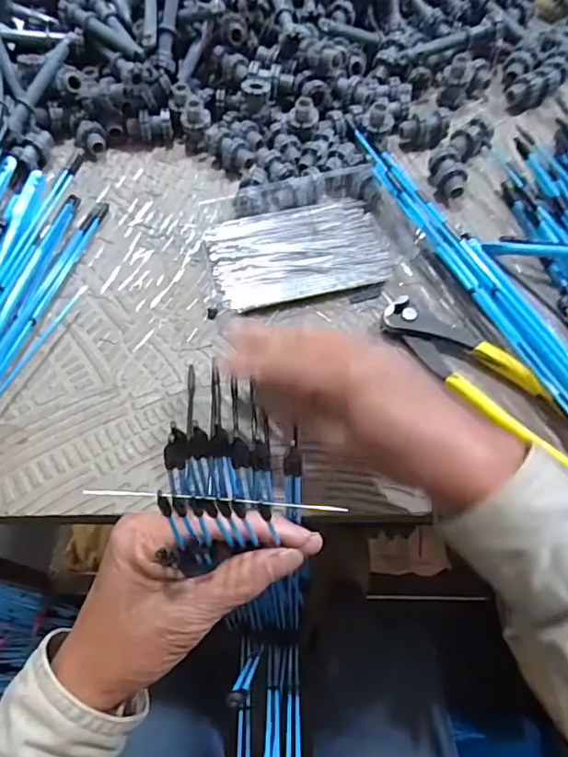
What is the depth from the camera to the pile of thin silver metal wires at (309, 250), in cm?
40.3
